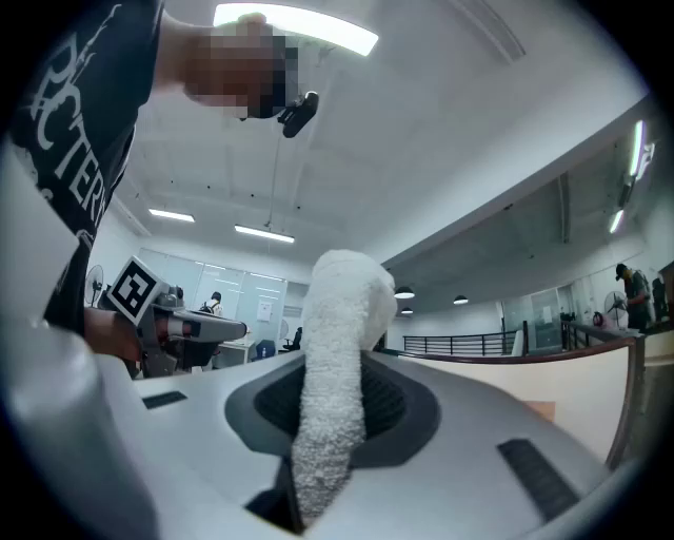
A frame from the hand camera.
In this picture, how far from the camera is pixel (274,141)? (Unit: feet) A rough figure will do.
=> 7 feet
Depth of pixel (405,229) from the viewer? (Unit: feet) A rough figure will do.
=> 6 feet
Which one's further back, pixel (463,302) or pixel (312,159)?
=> pixel (463,302)
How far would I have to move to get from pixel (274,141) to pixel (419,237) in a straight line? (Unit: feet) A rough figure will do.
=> 9 feet
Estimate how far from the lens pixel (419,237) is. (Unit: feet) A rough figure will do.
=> 5 feet
